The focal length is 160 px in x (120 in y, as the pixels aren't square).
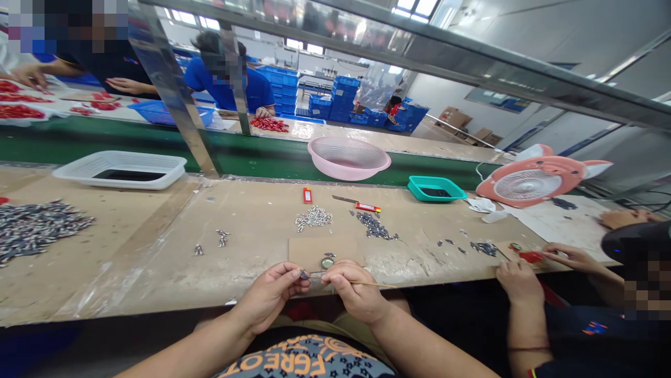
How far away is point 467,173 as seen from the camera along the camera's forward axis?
3.204ft

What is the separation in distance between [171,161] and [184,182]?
88mm

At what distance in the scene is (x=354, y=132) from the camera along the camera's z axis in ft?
3.786

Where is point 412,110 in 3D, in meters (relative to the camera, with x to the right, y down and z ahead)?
(1.592, -2.144, 3.202)

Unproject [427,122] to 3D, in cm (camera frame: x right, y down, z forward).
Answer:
(263.3, -257.2, 449.0)

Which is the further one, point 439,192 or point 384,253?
point 439,192

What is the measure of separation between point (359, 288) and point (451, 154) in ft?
4.438

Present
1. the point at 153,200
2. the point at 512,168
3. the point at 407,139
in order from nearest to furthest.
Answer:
the point at 153,200
the point at 512,168
the point at 407,139

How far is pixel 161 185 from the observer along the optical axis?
44.6 centimetres

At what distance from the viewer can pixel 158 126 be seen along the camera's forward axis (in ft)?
2.356

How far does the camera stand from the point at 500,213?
598 millimetres

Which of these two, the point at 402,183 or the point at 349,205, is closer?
the point at 349,205

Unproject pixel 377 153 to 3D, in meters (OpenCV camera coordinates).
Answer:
(0.196, -0.218, 0.689)

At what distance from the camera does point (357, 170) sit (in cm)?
62.0

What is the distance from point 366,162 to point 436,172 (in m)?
0.452

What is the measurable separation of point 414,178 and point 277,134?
73.7cm

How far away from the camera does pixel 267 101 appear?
3.584 feet

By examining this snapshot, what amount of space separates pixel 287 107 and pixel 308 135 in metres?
1.153

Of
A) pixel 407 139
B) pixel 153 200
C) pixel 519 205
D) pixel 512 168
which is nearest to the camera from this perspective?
pixel 153 200

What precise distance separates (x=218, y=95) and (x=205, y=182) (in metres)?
1.001

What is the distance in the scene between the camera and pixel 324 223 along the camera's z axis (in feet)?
1.511

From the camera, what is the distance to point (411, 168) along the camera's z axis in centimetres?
86.2

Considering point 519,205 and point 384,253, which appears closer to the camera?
point 384,253
